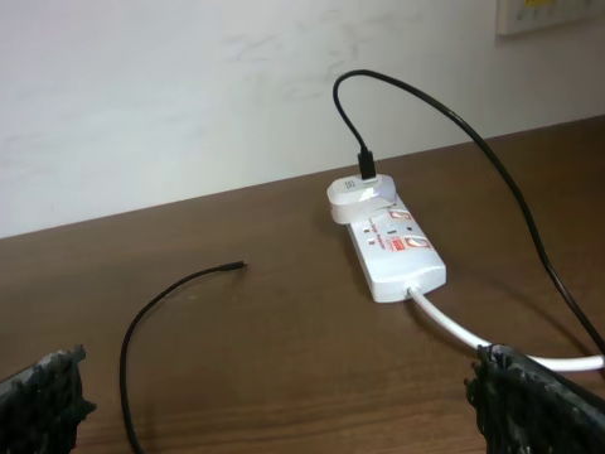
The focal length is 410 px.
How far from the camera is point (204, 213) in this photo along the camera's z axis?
1.864ft

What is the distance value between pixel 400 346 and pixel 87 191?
20.28 inches

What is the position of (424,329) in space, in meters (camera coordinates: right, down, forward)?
(0.092, 0.078, 0.318)

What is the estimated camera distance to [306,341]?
328mm

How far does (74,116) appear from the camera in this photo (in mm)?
546

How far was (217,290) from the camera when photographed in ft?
1.331

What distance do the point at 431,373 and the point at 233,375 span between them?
143 mm

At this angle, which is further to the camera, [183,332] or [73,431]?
[183,332]

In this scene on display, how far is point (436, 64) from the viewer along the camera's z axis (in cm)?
55.9

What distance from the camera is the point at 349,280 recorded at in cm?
38.4

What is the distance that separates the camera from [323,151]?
606mm

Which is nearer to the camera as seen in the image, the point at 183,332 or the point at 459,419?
the point at 459,419

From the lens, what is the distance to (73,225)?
61.9 cm

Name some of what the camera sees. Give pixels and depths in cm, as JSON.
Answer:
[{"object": "table", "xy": [43, 296], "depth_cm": 45.5}]

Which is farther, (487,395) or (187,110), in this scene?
(187,110)

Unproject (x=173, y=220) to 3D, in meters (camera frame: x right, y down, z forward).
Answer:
(-0.182, -0.010, 0.567)

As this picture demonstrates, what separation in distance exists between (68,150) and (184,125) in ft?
0.571

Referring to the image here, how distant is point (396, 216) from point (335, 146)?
8.69 inches
